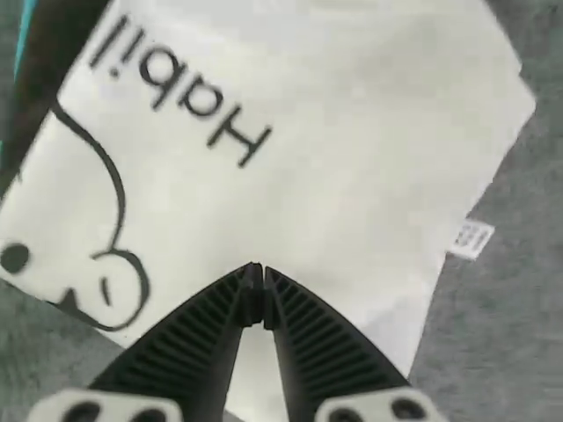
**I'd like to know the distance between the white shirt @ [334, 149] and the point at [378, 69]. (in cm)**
4.3 centimetres

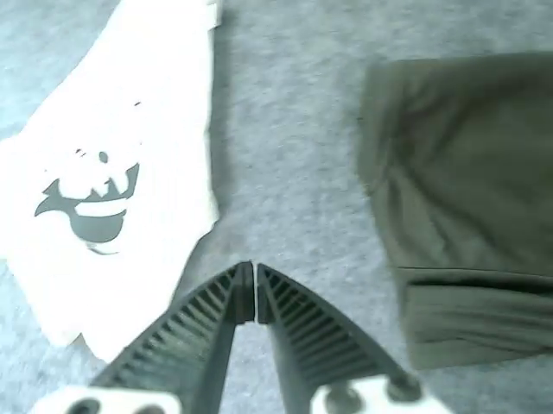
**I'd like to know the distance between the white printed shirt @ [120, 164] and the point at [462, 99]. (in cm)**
19.6 centimetres

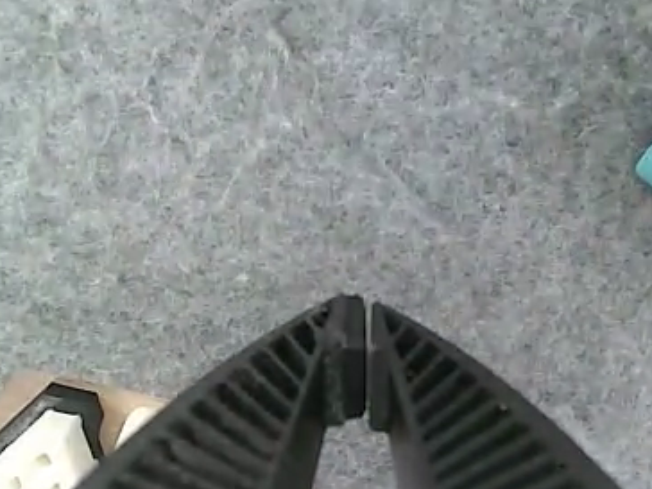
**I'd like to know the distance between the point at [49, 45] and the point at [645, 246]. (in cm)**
17.6 centimetres

